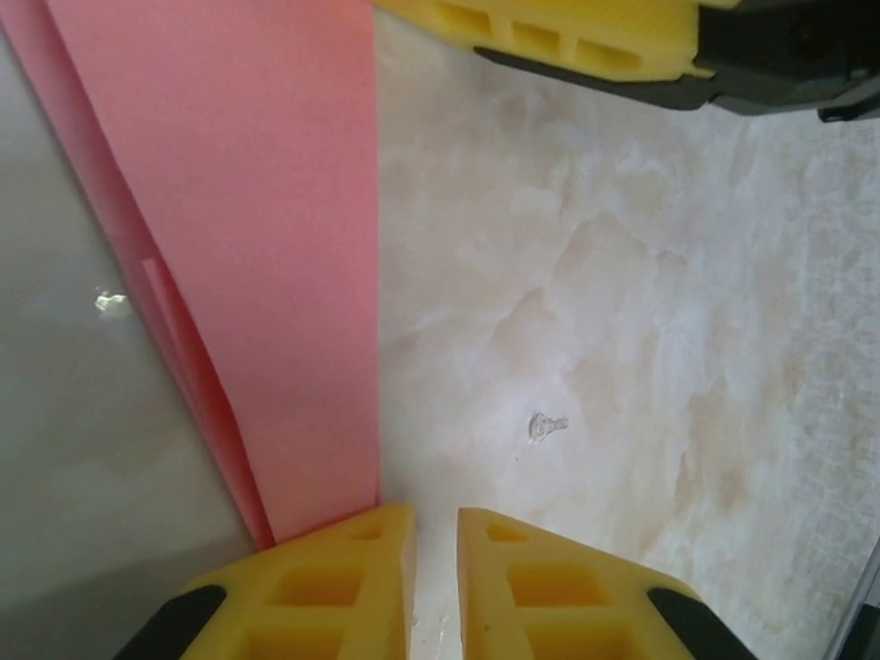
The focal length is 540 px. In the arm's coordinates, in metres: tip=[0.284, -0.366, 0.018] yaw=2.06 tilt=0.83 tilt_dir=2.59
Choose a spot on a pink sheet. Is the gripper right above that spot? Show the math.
Pink sheet: pixel (215, 120)
Where the gripper would land: (412, 521)
Error right in the image ≈ -0.034 m
Error up in the image ≈ 0.064 m
Image right, in the arm's axes = (cos(yaw), sin(yaw)) = (cos(2.06), sin(2.06)) = (-0.470, 0.883)
Image up, in the arm's axes = (-sin(yaw), cos(yaw)) = (-0.883, -0.470)
Move = error right × image right + error up × image up = -0.034 × (-0.470, 0.883) + 0.064 × (-0.883, -0.470) = (-0.041, -0.060) m
Goal = tip + move = (0.284, -0.366) + (-0.041, -0.060) = (0.243, -0.426) m
Distance to move = √((-0.041)² + (-0.060)²) = 0.073 m
Lined up (within 0.02 m)? 0.073 ≥ 0.02, so no
